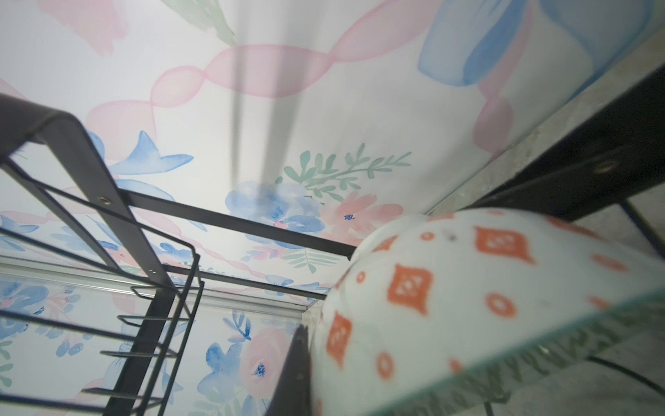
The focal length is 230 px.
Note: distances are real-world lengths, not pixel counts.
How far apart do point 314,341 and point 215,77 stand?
18.1 cm

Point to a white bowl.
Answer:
(449, 288)

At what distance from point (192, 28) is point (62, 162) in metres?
0.114

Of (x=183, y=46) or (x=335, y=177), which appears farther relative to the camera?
(x=335, y=177)

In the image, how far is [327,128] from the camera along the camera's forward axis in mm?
200

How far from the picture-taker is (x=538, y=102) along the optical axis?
16.3 cm

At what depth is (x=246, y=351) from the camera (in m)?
0.592

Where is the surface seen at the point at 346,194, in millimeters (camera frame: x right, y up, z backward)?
(36, 15, -264)

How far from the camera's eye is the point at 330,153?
220 millimetres

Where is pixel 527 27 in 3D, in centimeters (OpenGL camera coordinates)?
(12.2, 9.7, -13.3)

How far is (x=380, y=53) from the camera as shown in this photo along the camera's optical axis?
0.496 feet

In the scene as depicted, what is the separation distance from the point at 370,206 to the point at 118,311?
2.100ft

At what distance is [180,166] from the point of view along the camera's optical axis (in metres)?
0.257

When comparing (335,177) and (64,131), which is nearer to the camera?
(64,131)

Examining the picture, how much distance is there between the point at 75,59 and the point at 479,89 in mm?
296

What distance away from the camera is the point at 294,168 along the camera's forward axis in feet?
0.787

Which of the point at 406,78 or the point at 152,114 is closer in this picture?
the point at 406,78

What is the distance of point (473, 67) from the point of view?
0.152m
